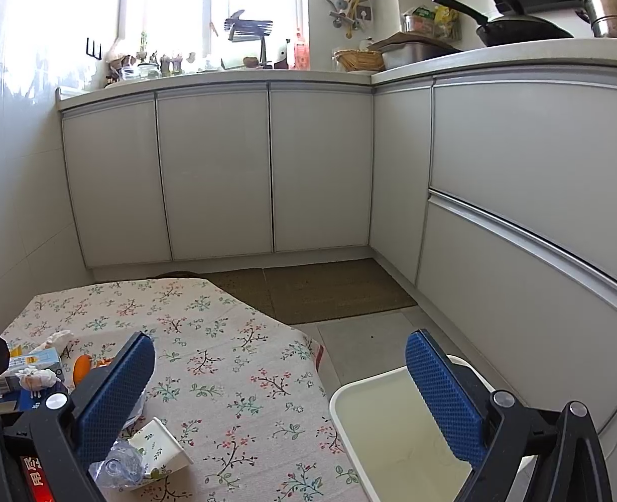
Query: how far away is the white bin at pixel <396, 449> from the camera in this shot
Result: Its depth is about 43.1 centimeters.
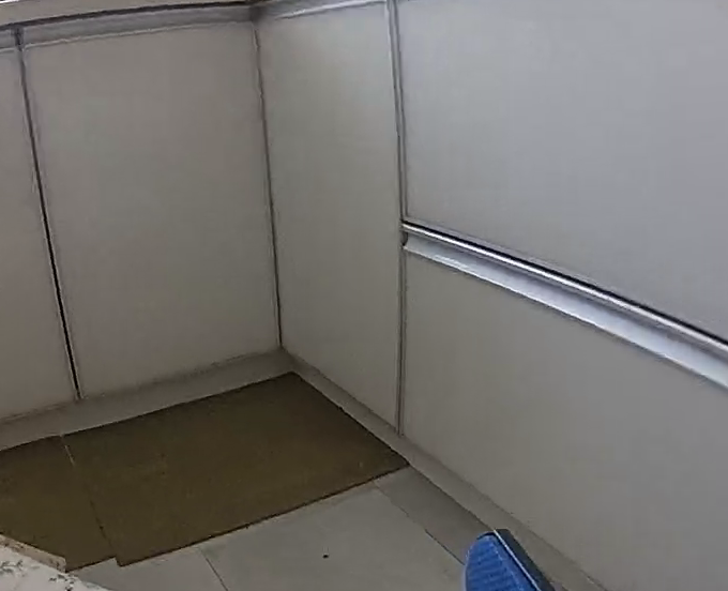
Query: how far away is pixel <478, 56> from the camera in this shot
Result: Its depth is about 68.9 centimeters.
